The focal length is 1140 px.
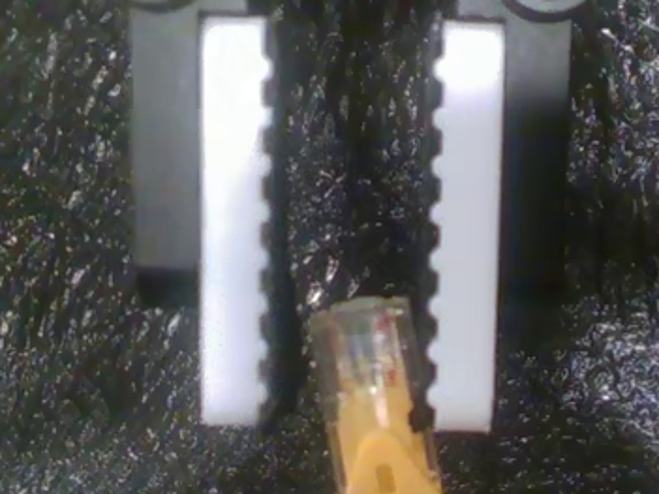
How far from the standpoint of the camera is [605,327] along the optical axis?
344 mm

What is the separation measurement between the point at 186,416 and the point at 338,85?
0.12m

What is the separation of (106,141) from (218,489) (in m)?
0.12

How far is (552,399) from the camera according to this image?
344mm

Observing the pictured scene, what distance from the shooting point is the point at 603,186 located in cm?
35.1

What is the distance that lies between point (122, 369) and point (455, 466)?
0.370 ft

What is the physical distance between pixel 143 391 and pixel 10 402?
0.151ft

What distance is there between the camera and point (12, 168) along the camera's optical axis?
39.7 centimetres

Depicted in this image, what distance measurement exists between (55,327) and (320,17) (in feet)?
0.44

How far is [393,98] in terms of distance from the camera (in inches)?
14.58

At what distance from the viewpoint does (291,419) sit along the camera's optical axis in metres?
0.36

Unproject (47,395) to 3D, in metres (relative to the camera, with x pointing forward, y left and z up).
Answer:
(0.381, 0.092, -0.049)

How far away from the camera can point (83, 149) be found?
392mm

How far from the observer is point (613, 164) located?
35.2 cm

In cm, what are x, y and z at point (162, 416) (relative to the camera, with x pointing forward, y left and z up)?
(37.0, 5.4, -5.4)

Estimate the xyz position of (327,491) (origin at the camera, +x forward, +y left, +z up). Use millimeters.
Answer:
(354, 1, -76)

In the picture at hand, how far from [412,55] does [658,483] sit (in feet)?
0.51

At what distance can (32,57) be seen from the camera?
0.40 metres
